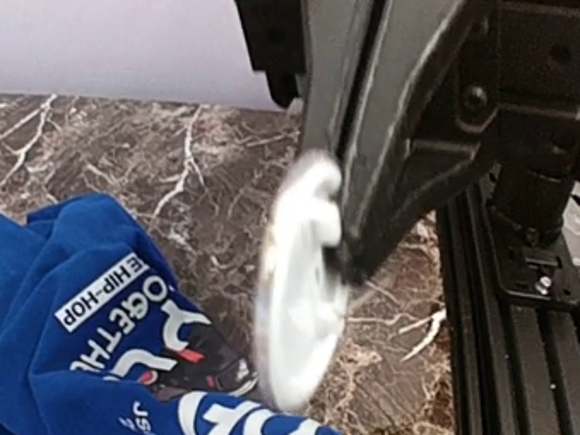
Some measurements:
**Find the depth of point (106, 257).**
325 millimeters.

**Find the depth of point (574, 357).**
364 millimeters.

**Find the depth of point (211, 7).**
608 millimeters.

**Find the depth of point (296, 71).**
177 millimeters.

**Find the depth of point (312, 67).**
115 millimeters.

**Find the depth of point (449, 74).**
138 millimeters.

